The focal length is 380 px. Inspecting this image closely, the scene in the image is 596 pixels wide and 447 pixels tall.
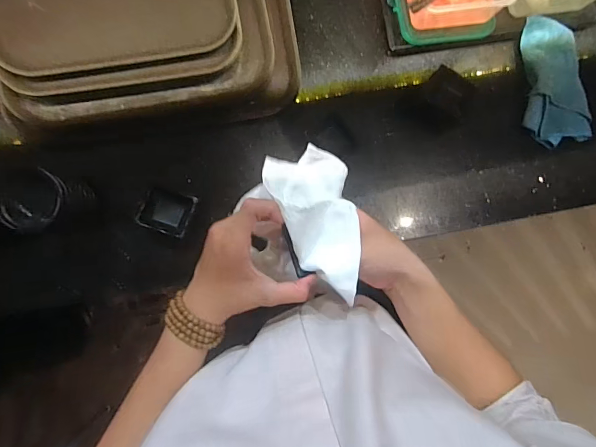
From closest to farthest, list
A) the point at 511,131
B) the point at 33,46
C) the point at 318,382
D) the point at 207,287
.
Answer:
the point at 318,382 → the point at 207,287 → the point at 33,46 → the point at 511,131

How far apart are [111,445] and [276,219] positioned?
26.9 centimetres

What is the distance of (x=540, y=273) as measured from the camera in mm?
1515

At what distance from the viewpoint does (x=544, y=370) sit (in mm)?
1558

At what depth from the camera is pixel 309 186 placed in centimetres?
41.3

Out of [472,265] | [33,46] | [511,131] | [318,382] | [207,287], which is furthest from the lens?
[472,265]

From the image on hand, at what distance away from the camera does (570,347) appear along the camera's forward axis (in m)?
1.55

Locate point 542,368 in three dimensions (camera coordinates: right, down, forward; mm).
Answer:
(1024, 606, 1541)

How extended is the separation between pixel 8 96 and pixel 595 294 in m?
1.98

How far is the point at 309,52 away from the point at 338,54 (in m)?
0.05

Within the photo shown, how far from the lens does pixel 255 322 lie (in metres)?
0.47

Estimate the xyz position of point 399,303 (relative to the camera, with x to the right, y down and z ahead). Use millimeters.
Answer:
(117, 91, 429)

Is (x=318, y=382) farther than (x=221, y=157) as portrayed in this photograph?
No

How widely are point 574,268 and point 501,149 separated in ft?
4.01

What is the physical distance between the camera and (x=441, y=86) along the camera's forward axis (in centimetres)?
56.3

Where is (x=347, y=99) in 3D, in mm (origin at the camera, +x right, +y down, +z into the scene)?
(78, -191, 576)

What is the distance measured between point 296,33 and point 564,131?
0.48 m

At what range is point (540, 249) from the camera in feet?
4.95

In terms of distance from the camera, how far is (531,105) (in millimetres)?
623

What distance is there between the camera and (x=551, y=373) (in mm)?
1552

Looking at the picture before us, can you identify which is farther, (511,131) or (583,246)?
(583,246)

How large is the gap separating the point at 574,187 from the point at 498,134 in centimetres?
16.6

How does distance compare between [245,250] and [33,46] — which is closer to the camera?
[245,250]
